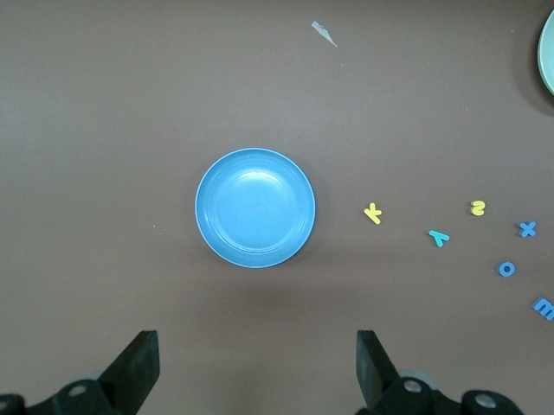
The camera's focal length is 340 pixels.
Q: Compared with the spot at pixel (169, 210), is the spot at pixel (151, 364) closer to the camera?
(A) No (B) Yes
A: B
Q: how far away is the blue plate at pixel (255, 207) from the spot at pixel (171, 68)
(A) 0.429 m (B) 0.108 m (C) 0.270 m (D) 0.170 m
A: C
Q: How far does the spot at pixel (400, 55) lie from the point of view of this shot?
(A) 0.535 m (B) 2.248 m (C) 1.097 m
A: A
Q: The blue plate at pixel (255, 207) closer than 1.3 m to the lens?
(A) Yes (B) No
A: A
